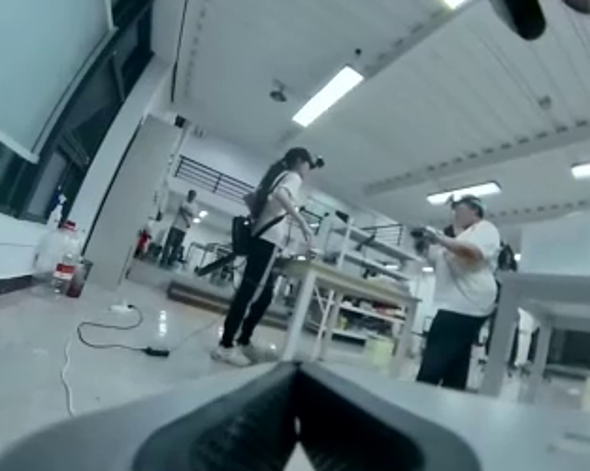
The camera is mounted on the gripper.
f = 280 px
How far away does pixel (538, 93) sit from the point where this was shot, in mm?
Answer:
Pixel (538, 93) has a depth from the camera of 2013mm.
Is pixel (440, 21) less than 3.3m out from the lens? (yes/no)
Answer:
Yes
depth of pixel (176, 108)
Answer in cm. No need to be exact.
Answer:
Relative to the camera, pixel (176, 108) sits at a depth of 379cm.
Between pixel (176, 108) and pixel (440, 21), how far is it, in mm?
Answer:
The distance of pixel (440, 21) from pixel (176, 108) is about 3549mm.
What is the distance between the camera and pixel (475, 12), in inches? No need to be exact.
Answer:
From where the picture was taken, pixel (475, 12) is about 58in away.
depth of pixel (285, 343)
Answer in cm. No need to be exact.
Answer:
The estimated depth of pixel (285, 343) from the camera is 142cm.
